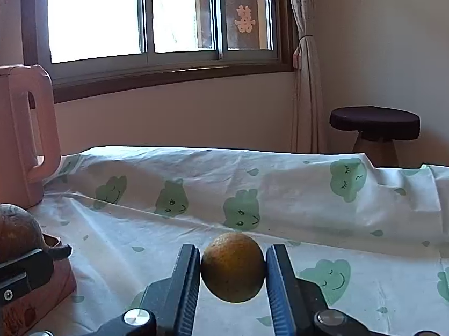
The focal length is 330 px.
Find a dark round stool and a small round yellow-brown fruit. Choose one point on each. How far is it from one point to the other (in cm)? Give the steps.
Dark round stool: pixel (379, 125), depth ≈ 179.6 cm
Small round yellow-brown fruit: pixel (232, 260), depth ≈ 11.4 cm
Gap in the image plane ≈ 93.4 cm
Depth gap = 179.6 − 11.4 = 168.2 cm
Straight-line distance = √(gap in the image plane² + depth gap²) = √(93.4² + 168.2²) = 192.4 cm
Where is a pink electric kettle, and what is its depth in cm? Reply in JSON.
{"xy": [0, 166], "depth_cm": 39.0}
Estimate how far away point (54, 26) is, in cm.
111.3
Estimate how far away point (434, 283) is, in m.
0.237
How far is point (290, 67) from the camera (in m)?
2.263
